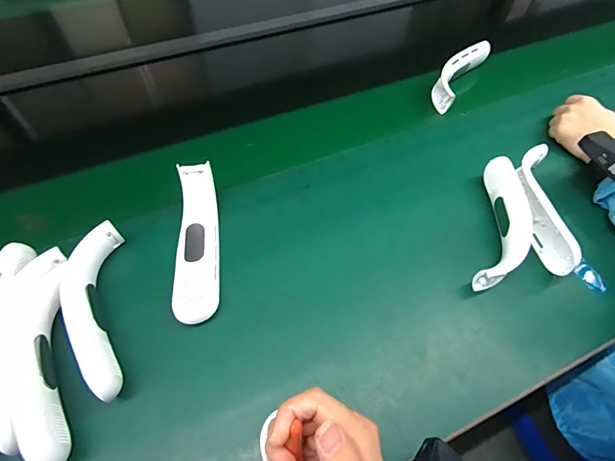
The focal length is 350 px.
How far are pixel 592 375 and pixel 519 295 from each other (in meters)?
0.319

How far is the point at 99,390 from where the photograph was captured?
0.327 m

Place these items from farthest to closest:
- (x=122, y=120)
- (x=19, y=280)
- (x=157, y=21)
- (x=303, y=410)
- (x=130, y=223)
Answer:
(x=122, y=120)
(x=157, y=21)
(x=130, y=223)
(x=19, y=280)
(x=303, y=410)

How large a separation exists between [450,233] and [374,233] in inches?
4.01

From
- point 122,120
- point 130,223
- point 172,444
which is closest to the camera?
point 172,444

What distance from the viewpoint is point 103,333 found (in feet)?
1.202

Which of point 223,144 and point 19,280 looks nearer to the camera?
point 19,280

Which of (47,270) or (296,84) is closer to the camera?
(47,270)

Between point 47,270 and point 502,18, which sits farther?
point 502,18

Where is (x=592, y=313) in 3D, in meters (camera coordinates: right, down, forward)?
(0.337, 0.099, 0.414)

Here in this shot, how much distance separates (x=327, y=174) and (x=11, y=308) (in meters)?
0.405

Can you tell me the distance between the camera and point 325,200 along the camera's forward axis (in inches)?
19.35

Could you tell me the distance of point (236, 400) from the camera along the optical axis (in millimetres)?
361

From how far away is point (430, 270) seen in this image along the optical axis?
0.437m

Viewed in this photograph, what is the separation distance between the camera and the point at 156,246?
0.459 meters

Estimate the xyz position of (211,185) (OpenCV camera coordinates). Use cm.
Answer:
(-12.9, -6.1, 46.9)

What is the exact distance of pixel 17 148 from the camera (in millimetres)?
1243

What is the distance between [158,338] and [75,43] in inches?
48.27

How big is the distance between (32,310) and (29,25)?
1.090 meters

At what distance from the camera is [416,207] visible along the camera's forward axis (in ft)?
1.595

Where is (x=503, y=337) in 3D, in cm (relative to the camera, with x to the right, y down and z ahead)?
(22.2, 12.1, 39.7)

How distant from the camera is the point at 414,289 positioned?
0.423m

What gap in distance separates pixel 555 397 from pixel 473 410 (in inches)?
18.66
